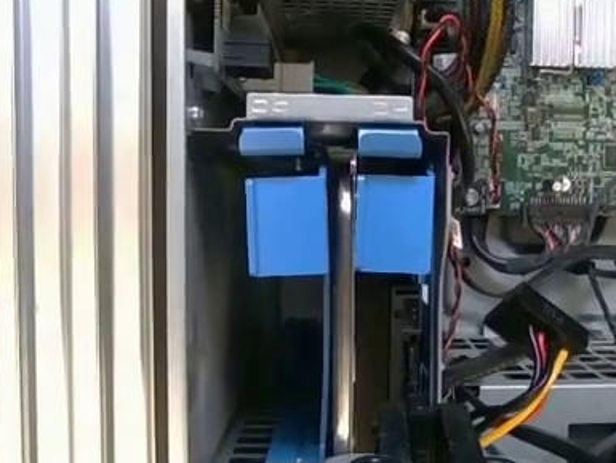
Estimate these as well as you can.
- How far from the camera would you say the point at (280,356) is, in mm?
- 319 millimetres
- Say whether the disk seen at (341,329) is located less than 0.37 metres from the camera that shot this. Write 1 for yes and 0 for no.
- 1
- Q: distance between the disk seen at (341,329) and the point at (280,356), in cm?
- 14.7 centimetres
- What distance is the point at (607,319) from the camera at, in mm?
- 298 millimetres
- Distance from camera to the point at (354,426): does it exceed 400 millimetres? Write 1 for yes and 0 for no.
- 0
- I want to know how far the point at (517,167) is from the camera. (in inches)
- 11.9 inches
